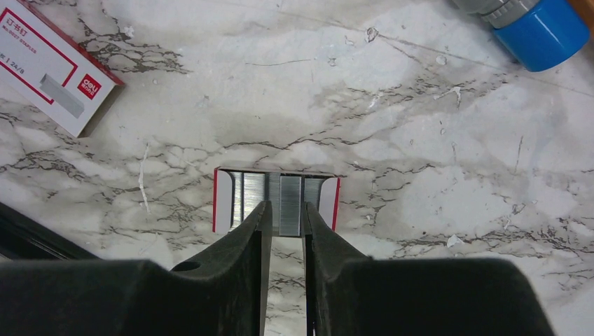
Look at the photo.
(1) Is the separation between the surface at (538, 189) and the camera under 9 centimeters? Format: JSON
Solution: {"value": false}
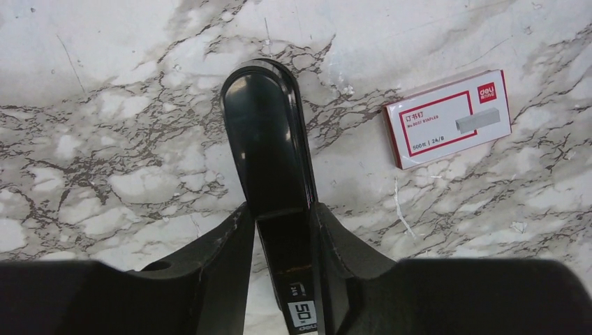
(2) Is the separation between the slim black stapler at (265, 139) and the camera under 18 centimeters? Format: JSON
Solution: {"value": true}
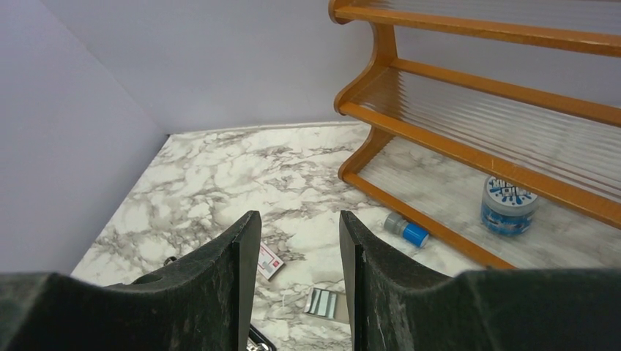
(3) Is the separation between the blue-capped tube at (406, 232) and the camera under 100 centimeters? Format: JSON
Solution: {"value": true}
